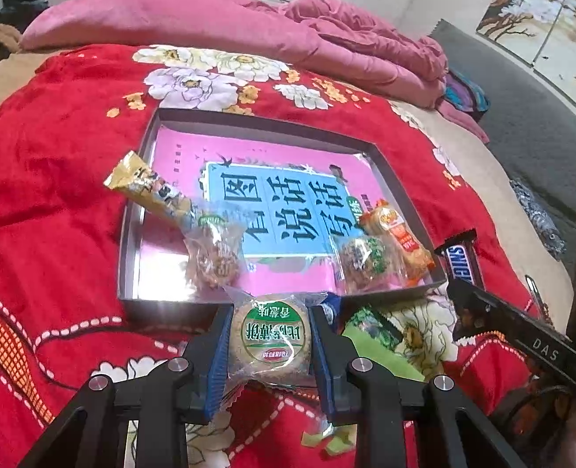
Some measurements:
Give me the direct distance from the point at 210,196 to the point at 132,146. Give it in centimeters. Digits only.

10.8

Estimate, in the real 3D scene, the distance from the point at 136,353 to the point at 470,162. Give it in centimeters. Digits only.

94.2

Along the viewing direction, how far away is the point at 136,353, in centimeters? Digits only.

14.5

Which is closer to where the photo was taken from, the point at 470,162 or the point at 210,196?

point at 210,196

